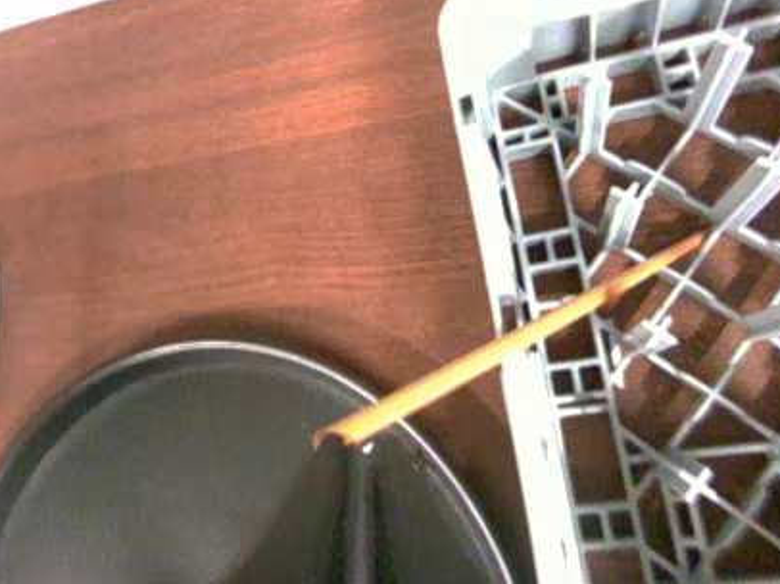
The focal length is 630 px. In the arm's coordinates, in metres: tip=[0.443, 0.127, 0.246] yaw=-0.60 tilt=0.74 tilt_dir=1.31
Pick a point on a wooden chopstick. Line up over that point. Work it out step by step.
Wooden chopstick: at (583, 304)
Where the gripper would land: (500, 422)
Error right in the picture ≈ 0.042 m
Error up in the picture ≈ 0.049 m
Picture right, in the arm's axes = (cos(yaw), sin(yaw)) = (cos(-0.60), sin(-0.60)) = (0.825, -0.565)
Picture up, in the arm's axes = (-sin(yaw), cos(yaw)) = (0.565, 0.825)
Move = error right * picture right + error up * picture up = 0.042 * (0.825, -0.565) + 0.049 * (0.565, 0.825) = (0.062, 0.017) m
New position = tip + move = (0.443, 0.127) + (0.062, 0.017) = (0.505, 0.144) m
Distance to move = sqrt(0.062^2 + 0.017^2) = 0.064 m
Lined up before moving (within 0.02 m)? 0.064 >= 0.02, so no
